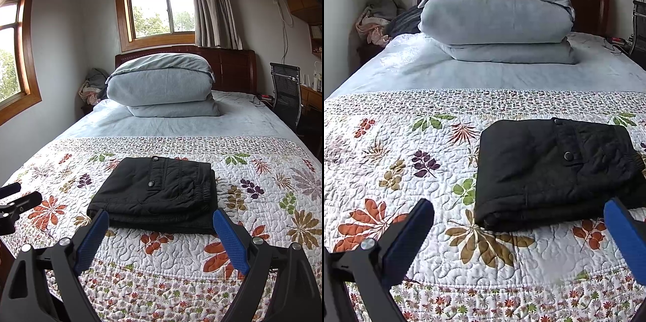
**Question:** How far is pixel (x=582, y=276) from the floral quilt at (x=381, y=178) in cm?
**Answer:** 44.2 cm.

**Question:** For this photo, is the floral quilt at (x=381, y=178) or pixel (x=376, y=56) closer to the camera?
**Answer:** The floral quilt at (x=381, y=178).

**Question:** Say how far pixel (x=506, y=244) is from pixel (x=401, y=259). Report lengths in cm.
**Answer:** 27.3 cm.

**Question:** Ranking pixel (x=492, y=34) and pixel (x=506, y=244) by distance from the camera, which comes out farther?
**Answer:** Pixel (x=492, y=34).

**Question:** which is nearer, pixel (x=582, y=276) or pixel (x=387, y=151)
**Answer:** Pixel (x=582, y=276).

